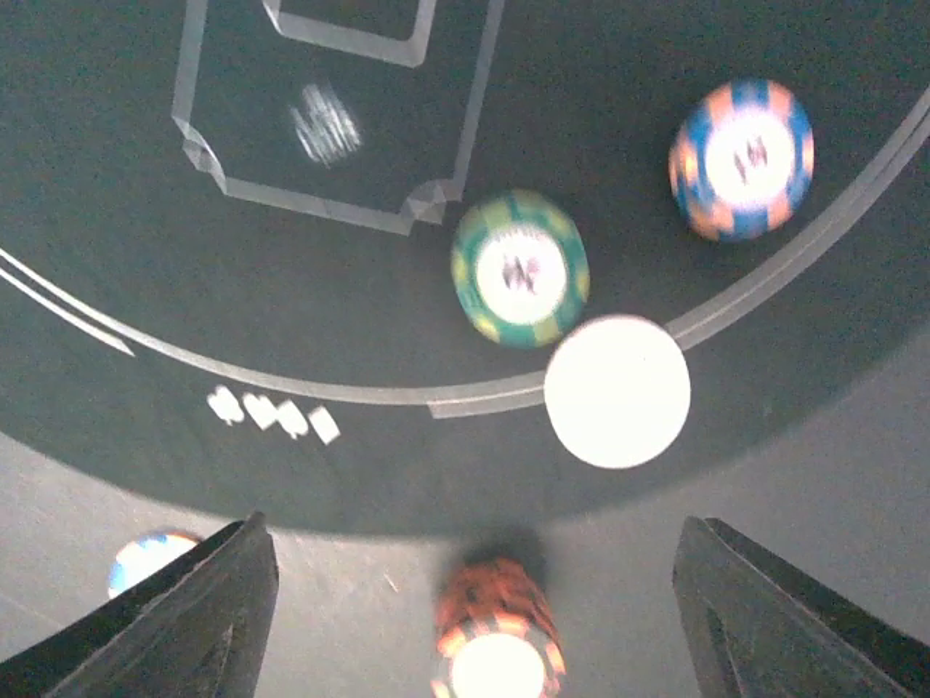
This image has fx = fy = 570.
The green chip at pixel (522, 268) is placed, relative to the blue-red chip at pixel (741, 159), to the left in this shot.
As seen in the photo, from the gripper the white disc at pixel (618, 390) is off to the right.
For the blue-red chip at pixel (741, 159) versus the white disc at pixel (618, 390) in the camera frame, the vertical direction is up.
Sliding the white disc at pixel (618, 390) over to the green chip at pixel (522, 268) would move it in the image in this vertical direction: up.
